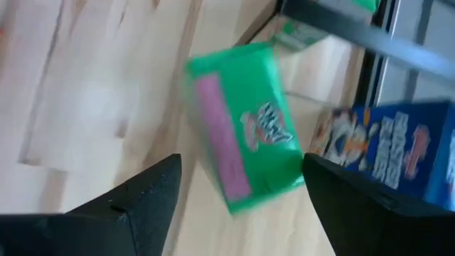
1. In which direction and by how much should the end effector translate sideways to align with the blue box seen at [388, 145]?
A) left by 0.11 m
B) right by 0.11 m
B) right by 0.11 m
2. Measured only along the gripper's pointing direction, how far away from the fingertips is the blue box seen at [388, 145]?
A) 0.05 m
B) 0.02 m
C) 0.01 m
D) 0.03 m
A) 0.05 m
